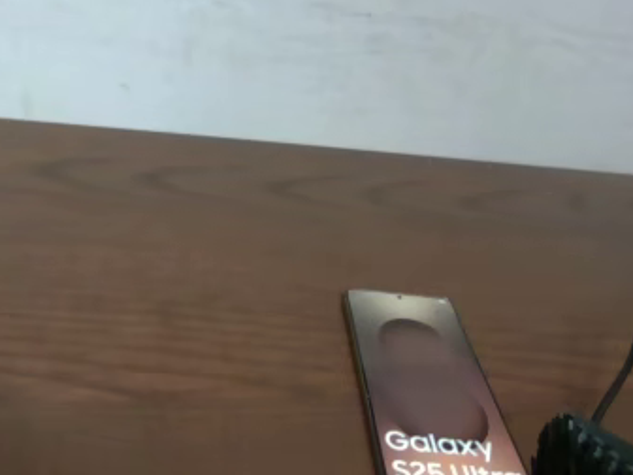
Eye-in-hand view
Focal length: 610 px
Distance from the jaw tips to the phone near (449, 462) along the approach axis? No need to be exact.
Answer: Something like 15 centimeters.
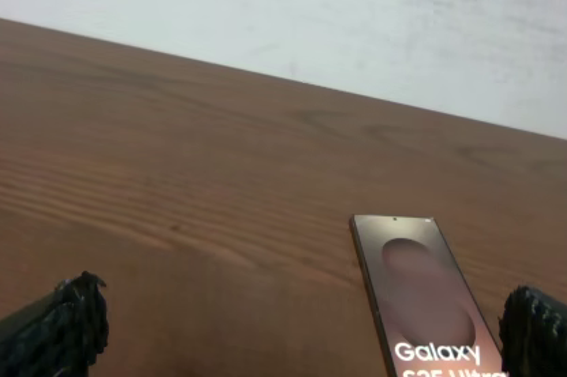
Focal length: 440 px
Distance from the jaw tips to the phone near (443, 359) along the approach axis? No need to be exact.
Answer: Something like 12 centimeters.
